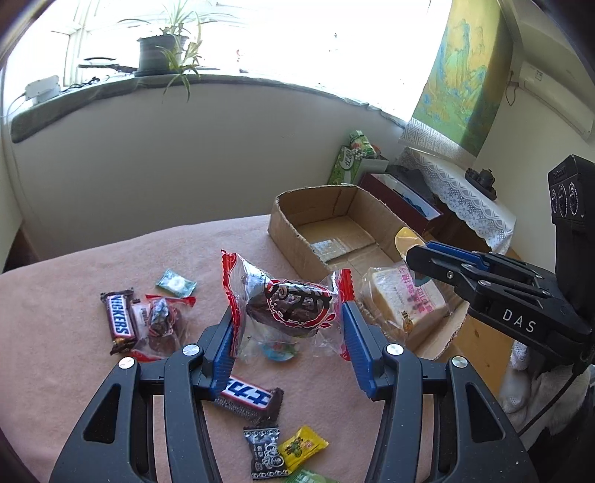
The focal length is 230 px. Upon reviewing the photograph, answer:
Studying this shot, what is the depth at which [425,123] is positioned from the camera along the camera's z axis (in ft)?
2.99

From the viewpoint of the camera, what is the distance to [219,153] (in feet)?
2.03

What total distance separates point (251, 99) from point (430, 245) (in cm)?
60.8

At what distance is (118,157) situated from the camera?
1.453ft

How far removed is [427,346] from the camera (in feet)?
0.71

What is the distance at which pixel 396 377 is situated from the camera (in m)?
0.06

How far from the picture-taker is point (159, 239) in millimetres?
265

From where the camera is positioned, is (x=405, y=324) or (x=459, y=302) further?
(x=459, y=302)

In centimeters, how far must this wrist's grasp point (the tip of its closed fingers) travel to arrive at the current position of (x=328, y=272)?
8.8

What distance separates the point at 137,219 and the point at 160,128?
0.965 ft

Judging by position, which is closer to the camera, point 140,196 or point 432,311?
point 432,311

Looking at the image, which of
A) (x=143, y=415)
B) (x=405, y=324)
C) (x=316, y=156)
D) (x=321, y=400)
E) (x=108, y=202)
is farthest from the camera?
(x=316, y=156)

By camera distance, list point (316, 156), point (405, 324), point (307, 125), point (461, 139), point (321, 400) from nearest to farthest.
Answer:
point (321, 400), point (405, 324), point (307, 125), point (316, 156), point (461, 139)

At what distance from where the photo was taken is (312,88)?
1.976ft

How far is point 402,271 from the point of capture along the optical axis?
24.8 centimetres

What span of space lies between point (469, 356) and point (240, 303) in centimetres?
81.5

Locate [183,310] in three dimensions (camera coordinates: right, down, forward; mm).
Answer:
(-111, 65, 208)

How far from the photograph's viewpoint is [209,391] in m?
0.06

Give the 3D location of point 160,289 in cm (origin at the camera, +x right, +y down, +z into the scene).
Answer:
(-14.5, 4.6, 21.8)

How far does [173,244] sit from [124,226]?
1.637 ft

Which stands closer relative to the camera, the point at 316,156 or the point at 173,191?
the point at 173,191

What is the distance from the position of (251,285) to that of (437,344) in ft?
0.69

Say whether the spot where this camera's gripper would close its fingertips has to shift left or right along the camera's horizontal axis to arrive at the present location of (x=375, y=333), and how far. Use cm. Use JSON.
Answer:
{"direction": "right", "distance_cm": 3.4}

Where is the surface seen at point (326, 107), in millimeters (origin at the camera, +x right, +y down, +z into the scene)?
(115, -478, 676)

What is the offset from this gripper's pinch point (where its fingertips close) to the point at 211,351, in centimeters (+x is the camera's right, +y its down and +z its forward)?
(-3.0, 0.4, -5.6)

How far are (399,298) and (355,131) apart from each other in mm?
773

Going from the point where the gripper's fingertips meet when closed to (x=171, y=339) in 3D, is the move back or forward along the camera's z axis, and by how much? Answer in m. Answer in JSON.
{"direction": "forward", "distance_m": 0.034}
